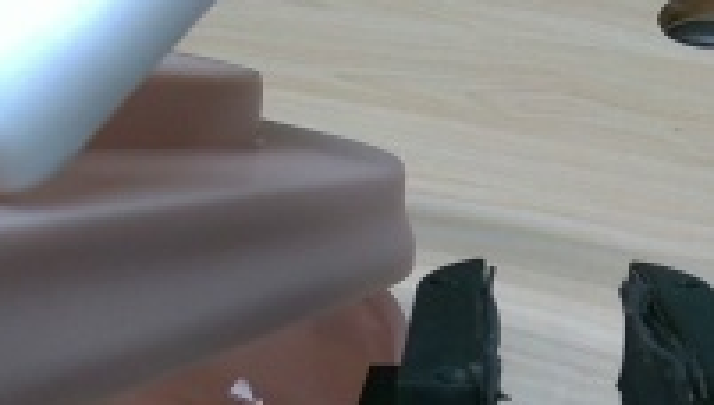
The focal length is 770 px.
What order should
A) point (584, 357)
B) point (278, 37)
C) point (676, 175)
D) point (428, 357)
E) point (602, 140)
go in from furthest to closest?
1. point (278, 37)
2. point (602, 140)
3. point (676, 175)
4. point (584, 357)
5. point (428, 357)

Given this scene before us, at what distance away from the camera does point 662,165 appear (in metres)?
0.31

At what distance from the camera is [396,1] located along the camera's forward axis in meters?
0.44

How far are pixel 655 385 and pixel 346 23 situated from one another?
0.38 m

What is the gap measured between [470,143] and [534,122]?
0.03m

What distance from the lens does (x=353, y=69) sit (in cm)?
40.6

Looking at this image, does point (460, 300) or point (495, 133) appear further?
point (495, 133)

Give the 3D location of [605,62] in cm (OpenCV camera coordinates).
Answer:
(12.1, -6.8, 36.7)

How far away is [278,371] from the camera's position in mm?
265

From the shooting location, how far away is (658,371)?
81mm

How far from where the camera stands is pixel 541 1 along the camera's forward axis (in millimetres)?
412

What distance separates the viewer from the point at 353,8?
0.45m

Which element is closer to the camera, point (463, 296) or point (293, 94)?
point (463, 296)

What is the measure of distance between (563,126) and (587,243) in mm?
70

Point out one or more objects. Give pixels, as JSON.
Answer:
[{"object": "lid", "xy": [5, 293]}]

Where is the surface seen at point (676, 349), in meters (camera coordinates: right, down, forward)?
(0.035, 0.016, 0.080)

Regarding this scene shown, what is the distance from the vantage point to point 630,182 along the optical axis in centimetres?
31.0
